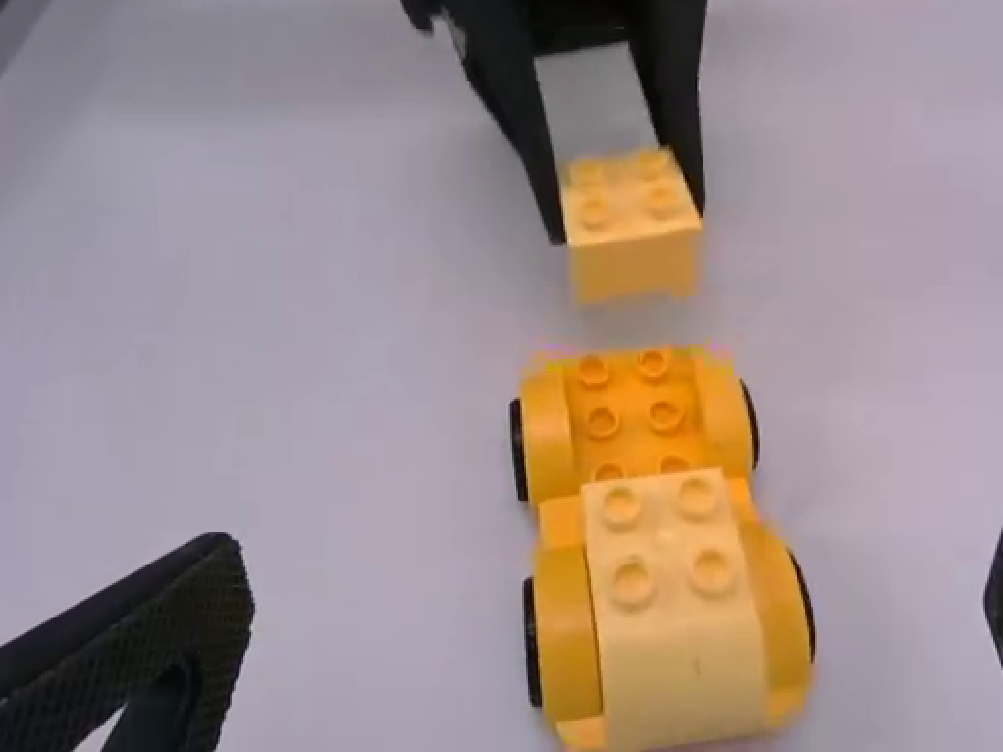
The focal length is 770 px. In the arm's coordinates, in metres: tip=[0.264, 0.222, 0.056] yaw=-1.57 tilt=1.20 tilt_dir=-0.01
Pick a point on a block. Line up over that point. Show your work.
Block: at (633, 220)
Spot straight below the gripper: (609, 711)
Offset right in the picture ≈ 0.005 m
Offset up in the picture ≈ 0.099 m
Picture right, in the arm's axes = (cos(yaw), sin(yaw)) = (cos(-1.57), sin(-1.57)) = (0.001, -1.000)
Picture up, in the arm's axes = (-sin(yaw), cos(yaw)) = (1.000, 0.001)
Move = offset right · picture right + offset up · picture up = 0.005 · (0.001, -1.000) + 0.099 · (1.000, 0.001) = (0.099, -0.005) m
Goal = tip + move = (0.264, 0.222) + (0.099, -0.005) = (0.363, 0.217) m
Length of the move = √(0.099² + (-0.005)²) = 0.099 m
Lined up to begin with (within 0.02 m)? 0.099 ≥ 0.02, so no
